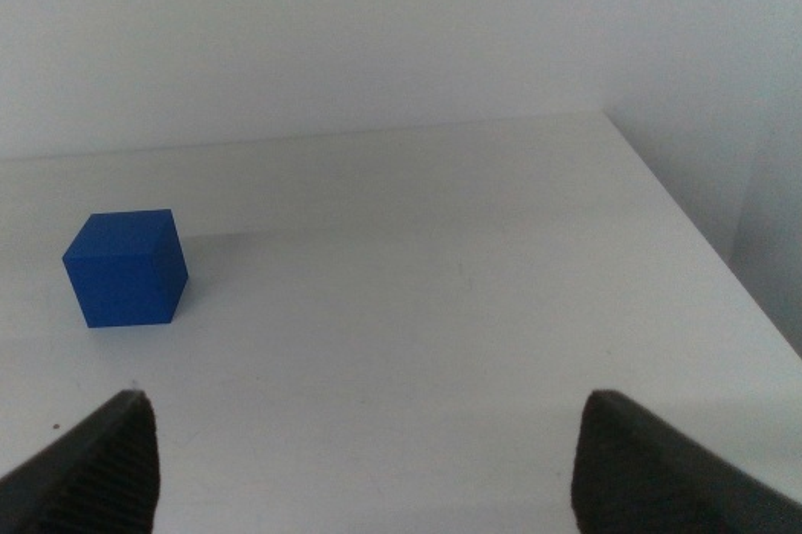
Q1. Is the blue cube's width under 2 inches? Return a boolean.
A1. false

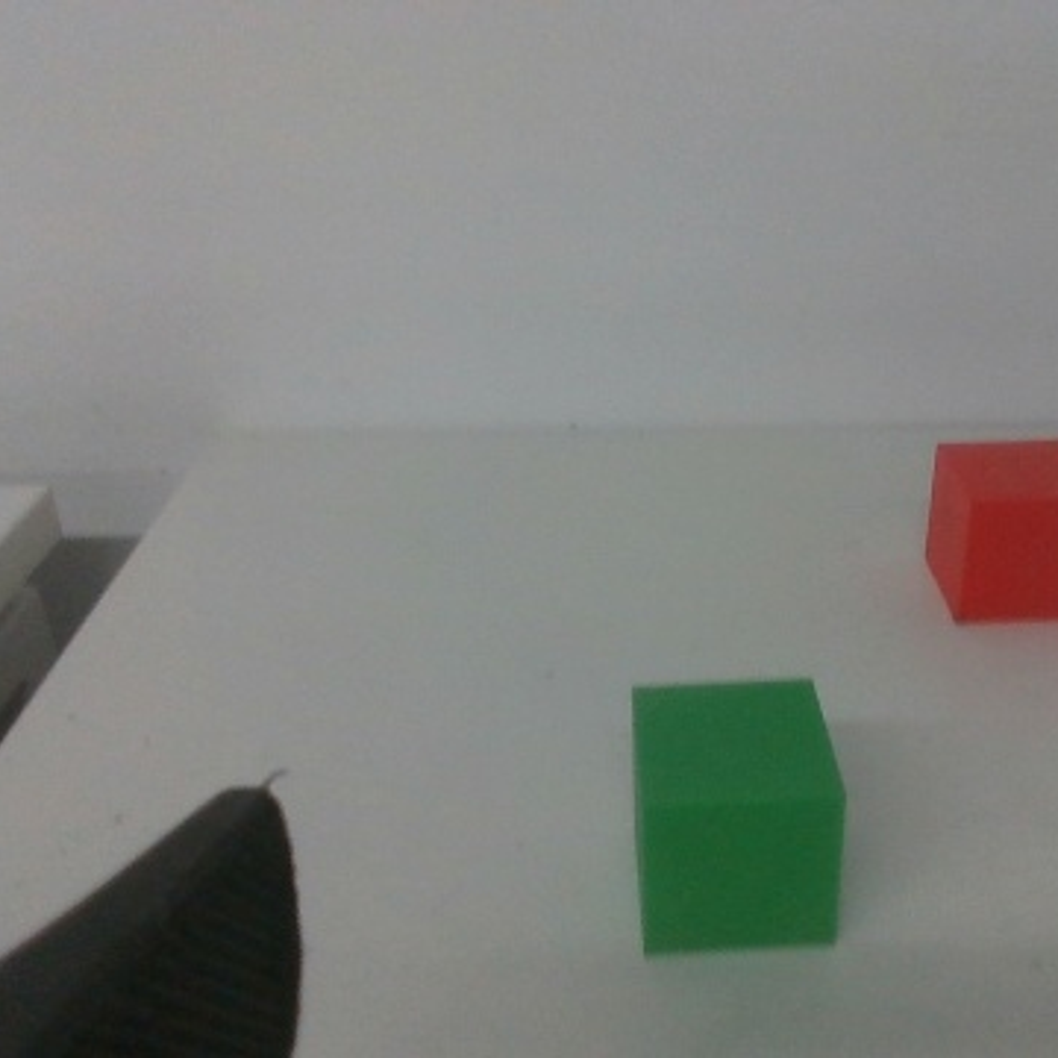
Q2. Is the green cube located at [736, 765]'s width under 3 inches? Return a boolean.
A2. true

